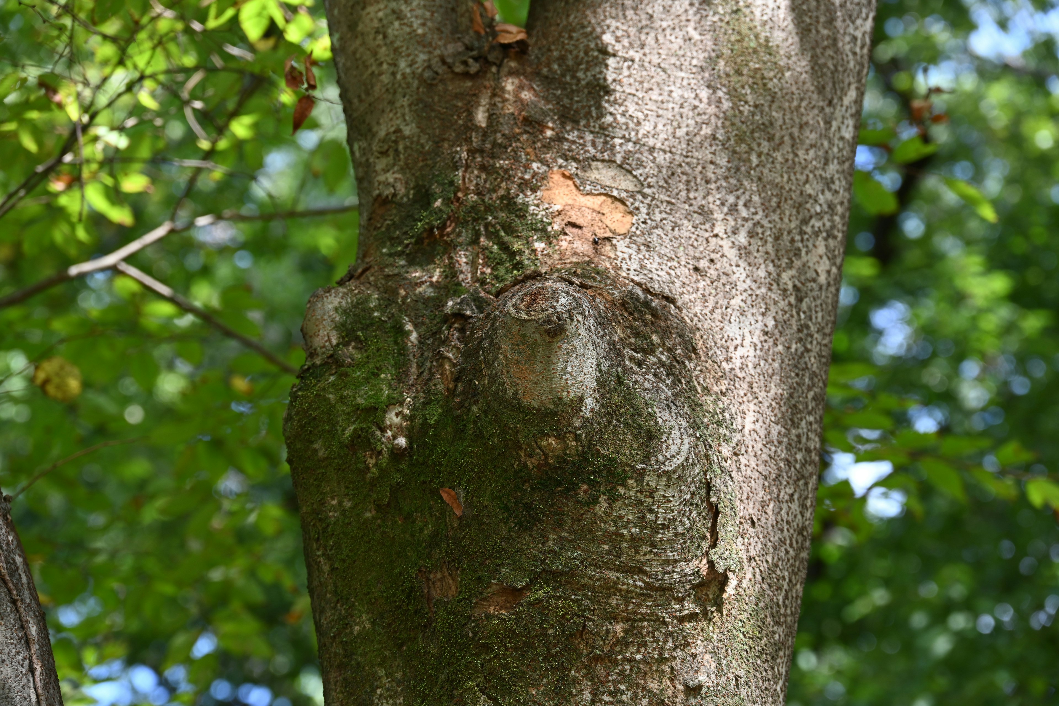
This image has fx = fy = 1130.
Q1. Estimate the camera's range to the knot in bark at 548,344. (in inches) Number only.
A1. 31.7

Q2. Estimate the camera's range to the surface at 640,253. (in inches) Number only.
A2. 36.4

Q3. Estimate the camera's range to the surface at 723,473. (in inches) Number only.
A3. 34.3

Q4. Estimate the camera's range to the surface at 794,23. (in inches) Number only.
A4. 41.1

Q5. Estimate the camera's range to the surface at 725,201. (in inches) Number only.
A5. 37.8

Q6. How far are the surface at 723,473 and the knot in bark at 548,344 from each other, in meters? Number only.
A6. 0.182

